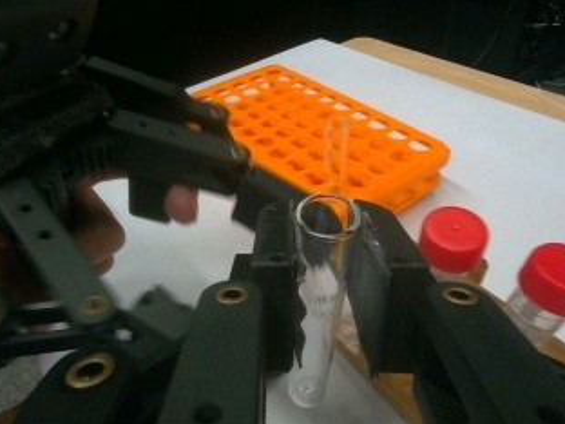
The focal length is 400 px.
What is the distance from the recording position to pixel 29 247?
0.277ft

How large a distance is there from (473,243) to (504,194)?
0.801ft

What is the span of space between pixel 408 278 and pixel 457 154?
0.343 m

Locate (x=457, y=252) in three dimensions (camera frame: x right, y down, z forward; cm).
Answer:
(5.4, 1.3, 12.0)

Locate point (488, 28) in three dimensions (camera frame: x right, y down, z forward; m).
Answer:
(0.724, -0.647, 1.376)

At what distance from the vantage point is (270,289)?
7.3cm

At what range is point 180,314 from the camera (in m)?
0.081

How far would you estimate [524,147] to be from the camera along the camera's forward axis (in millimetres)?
373

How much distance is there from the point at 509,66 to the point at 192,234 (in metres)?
1.611

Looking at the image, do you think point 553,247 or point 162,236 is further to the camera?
point 162,236

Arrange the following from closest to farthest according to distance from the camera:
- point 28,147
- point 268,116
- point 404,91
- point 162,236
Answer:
1. point 28,147
2. point 162,236
3. point 268,116
4. point 404,91

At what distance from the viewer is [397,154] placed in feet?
1.008

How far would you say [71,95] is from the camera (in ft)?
0.427

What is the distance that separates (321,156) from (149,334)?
251mm

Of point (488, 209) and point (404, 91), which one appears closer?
point (488, 209)

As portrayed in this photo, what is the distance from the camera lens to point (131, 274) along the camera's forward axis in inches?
11.77

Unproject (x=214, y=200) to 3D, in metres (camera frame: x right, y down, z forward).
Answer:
(-0.061, -0.011, 0.355)

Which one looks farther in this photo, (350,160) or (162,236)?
(162,236)

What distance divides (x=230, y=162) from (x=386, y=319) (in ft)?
0.253

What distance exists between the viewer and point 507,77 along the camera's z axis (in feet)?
5.000

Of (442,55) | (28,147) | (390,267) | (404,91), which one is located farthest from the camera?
(442,55)

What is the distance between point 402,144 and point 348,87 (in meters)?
0.215

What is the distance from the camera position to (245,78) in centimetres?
43.3
